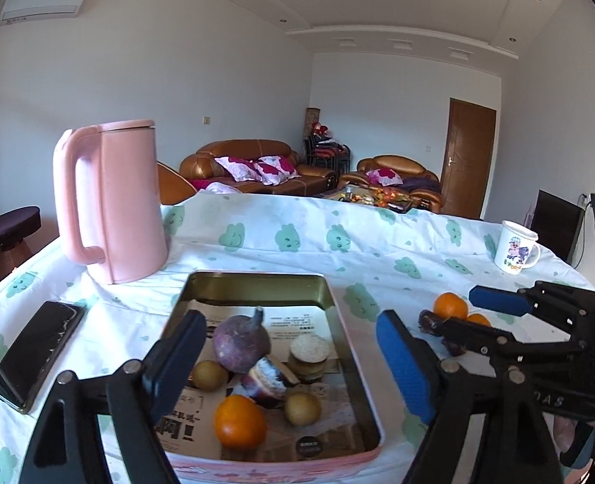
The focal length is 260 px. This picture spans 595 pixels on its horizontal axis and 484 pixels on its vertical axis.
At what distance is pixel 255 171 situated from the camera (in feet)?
8.483

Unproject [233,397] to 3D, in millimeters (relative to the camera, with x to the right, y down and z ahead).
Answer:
(-43, 105, 149)

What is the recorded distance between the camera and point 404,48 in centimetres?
310.2

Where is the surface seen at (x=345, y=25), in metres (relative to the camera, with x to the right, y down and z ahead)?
(0.753, -3.297, 2.868)

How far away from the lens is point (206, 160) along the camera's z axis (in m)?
2.418

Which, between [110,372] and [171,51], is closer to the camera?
[110,372]

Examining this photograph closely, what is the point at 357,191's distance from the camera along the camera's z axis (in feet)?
8.348

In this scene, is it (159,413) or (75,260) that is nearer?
(159,413)

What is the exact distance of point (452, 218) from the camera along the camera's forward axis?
0.530m

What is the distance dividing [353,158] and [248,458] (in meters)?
4.703

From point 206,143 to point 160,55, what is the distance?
121.0 cm

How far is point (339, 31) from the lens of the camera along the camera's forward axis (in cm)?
297.8

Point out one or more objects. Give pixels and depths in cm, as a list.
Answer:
- pink-rimmed metal tray [342,328]: 20.6 cm

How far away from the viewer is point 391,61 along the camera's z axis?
3.543 m

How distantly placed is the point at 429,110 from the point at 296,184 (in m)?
2.806

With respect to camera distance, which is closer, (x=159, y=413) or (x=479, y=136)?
(x=159, y=413)

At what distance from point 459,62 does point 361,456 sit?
500.9 cm

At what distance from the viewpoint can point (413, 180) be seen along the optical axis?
3.428m
